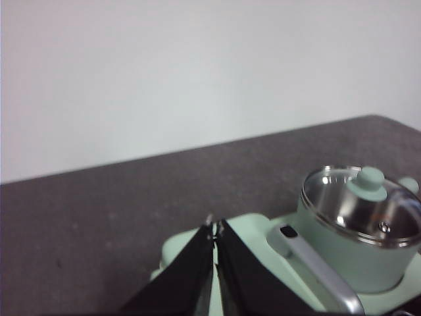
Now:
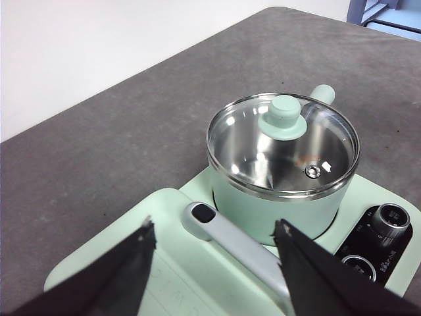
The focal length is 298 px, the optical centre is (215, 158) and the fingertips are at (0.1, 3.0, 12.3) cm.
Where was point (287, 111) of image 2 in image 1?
[373, 178]
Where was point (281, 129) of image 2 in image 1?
[365, 191]
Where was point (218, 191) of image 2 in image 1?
[301, 228]
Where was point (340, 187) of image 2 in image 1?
[404, 248]
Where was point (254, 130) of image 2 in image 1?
[341, 190]
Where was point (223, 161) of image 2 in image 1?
[313, 202]
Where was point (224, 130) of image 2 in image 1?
[318, 184]
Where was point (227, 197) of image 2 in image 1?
[309, 233]
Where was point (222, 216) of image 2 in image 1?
[303, 239]
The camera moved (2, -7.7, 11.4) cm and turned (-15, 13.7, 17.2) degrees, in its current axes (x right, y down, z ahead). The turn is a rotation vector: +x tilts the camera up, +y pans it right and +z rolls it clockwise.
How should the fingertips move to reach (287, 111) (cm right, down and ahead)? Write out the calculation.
Same point in image 1: (373, 178)
Lens distortion: small
Corrected for the turn = (373, 178) rotated by (15, -13.7, -17.2) degrees = (283, 67)
Disparity in y = 67 − 111 = -44 px
Pixels from centre = 67 − 158 = -91 px
Depth = (focal length × move down − pixels from centre × move ahead) / disparity = (298 × (-7.7) − (-91) × 11.4) / (-44) = (-2294.6 − (-1037.4)) / (-44) = -1257.2 / (-44) = 28.6 cm
Right of the camera = (x − centre x) × depth / focal length = (287 − 215) × 28.6 / 298 = 6.9 cm
Down from the camera = (y − centre y) × depth / focal length = (111 − 158) × 28.6 / 298 = -4.5 cm
From the fingertips = (right, down, depth) − fingertips = (6.9, -4.5, 28.6) − (0.1, 3.0, 12.3) = (6.8, -7.5, 16.3) cm
Between the fingers? no
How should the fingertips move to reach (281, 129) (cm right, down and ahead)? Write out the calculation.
Same point in image 1: (365, 191)
Lens distortion: small
Corrected for the turn = (365, 191) rotated by (15, -13.7, -17.2) degrees = (278, 81)
Disparity in y = 81 − 129 = -48 px
Pixels from centre = 81 − 158 = -77 px
Depth = (focal length × move down − pixels from centre × move ahead) / disparity = (298 × (-7.7) − (-77) × 11.4) / (-48) = (-2294.6 − (-877.8)) / (-48) = -1416.8 / (-48) = 29.5 cm
Right of the camera = (x − centre x) × depth / focal length = (281 − 215) × 29.5 / 298 = 6.5 cm
Down from the camera = (y − centre y) × depth / focal length = (129 − 158) × 29.5 / 298 = -2.9 cm
From the fingertips = (right, down, depth) − fingertips = (6.5, -2.9, 29.5) − (0.1, 3.0, 12.3) = (6.4, -5.9, 17.2) cm
Between the fingers? no
